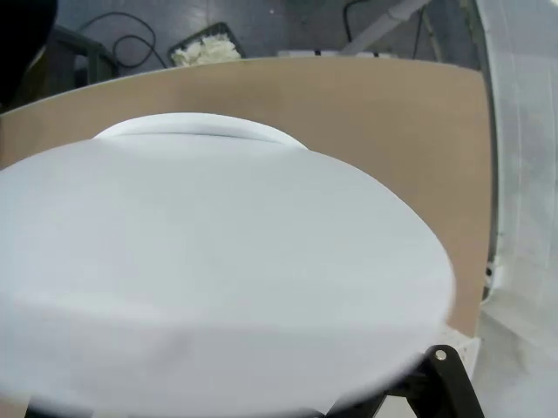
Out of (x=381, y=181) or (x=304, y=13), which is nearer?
(x=381, y=181)

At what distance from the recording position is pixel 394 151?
277mm

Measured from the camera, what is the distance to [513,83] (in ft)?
3.447

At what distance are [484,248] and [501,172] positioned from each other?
1.243 meters

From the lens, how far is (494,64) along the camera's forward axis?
1130 mm

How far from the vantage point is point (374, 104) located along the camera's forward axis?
0.265 metres

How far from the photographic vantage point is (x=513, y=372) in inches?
40.79

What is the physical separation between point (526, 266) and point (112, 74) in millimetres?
1853

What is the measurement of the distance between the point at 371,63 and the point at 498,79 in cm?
138.8

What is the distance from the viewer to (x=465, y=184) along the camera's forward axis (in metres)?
0.300

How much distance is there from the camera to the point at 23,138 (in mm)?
210

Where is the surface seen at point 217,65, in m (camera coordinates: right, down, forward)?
(-0.051, -0.123, 0.235)

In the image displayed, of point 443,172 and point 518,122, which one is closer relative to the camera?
point 443,172

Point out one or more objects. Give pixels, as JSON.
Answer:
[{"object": "bucket", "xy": [219, 262]}]

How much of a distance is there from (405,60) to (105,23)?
1.179 m

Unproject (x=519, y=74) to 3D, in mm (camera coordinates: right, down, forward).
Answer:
(1057, -630, 1005)

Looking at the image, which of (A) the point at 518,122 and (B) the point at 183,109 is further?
(A) the point at 518,122

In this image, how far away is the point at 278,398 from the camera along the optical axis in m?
0.062
